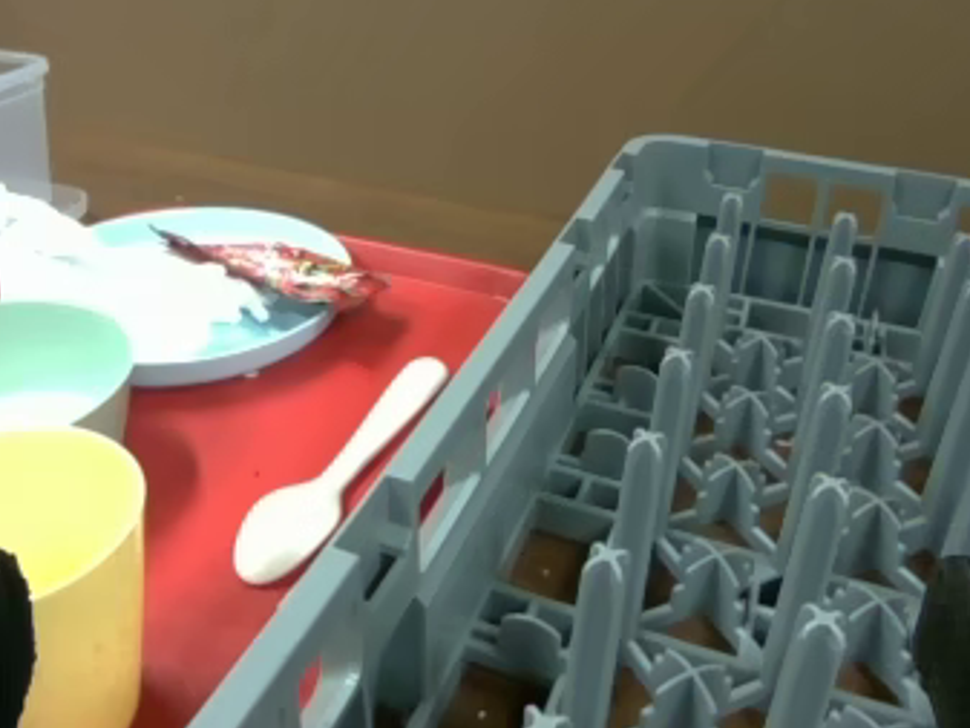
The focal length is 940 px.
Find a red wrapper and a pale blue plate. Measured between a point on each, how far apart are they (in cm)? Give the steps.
Red wrapper: pixel (300, 274), depth ≈ 50.3 cm
Pale blue plate: pixel (248, 343), depth ≈ 47.4 cm
Gap across the image ≈ 4.1 cm
Depth gap = 50.3 - 47.4 = 2.9 cm
Total distance = sqrt(gap across the image^2 + depth gap^2) = sqrt(4.1^2 + 2.9^2) = 5.0 cm
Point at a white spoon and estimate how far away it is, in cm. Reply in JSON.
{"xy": [295, 516], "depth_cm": 36.3}
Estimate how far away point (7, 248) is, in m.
0.47
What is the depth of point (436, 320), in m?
0.52
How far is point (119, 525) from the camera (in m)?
0.27
